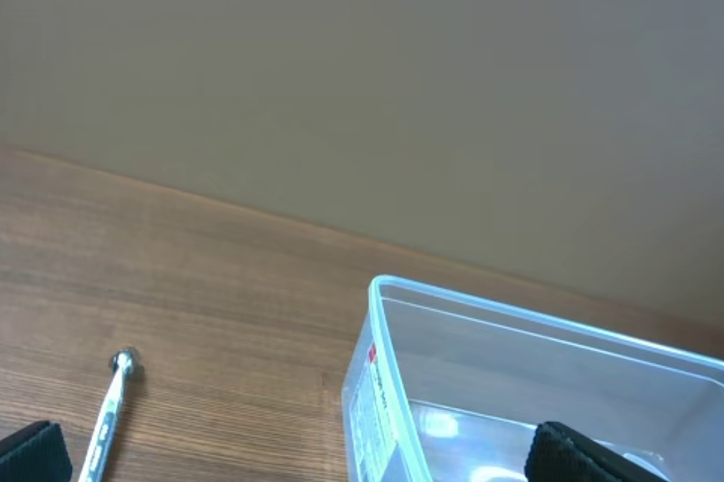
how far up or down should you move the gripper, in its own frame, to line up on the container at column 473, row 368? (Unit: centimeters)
down: 15.7 cm
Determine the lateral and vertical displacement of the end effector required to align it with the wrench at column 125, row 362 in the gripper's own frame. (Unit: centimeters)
left: 11.3 cm / down: 11.6 cm
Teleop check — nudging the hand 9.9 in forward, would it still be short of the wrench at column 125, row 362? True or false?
false
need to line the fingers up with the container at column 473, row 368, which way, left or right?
right
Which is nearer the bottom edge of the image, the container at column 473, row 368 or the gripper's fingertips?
the gripper's fingertips
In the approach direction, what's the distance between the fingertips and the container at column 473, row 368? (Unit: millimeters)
about 232 mm
